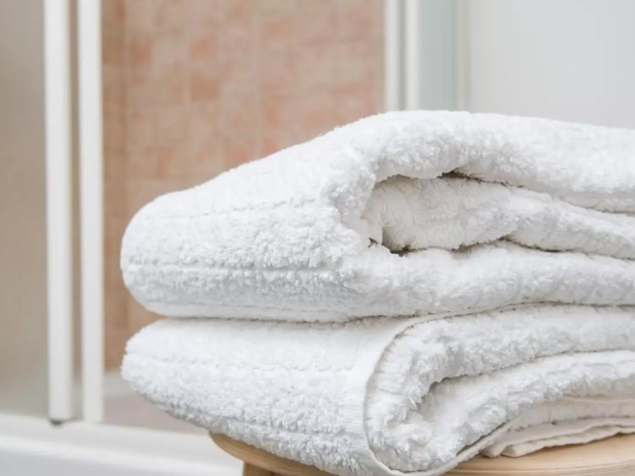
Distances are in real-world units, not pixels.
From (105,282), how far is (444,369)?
1.69 metres

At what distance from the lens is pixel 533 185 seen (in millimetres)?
424

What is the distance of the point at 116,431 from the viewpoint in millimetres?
1005

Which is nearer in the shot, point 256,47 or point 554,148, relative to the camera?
point 554,148

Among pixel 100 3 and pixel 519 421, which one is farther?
pixel 100 3

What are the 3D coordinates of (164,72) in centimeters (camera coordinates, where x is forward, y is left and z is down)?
(210, 45, -48)

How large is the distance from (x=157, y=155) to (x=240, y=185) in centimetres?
176

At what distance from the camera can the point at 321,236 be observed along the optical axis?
334 millimetres

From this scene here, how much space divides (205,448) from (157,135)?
4.32 ft

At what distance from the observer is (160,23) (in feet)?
6.90

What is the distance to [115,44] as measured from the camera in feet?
6.82

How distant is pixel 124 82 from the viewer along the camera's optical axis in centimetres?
212

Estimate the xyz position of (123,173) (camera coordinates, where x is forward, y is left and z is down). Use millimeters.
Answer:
(2098, 577, -193)

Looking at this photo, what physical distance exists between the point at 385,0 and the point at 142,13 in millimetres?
903

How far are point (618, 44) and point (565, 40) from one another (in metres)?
0.08

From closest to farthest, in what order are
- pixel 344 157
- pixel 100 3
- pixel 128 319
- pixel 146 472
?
pixel 344 157 → pixel 146 472 → pixel 100 3 → pixel 128 319

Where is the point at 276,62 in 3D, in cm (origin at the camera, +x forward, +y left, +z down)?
(198, 12, -46)

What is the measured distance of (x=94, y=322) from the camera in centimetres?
104

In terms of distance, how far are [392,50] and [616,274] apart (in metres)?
0.74

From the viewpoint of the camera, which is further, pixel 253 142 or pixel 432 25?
pixel 253 142

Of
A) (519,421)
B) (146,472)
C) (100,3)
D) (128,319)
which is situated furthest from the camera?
(128,319)

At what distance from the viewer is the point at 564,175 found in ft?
1.41

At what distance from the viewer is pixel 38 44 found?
1.08m
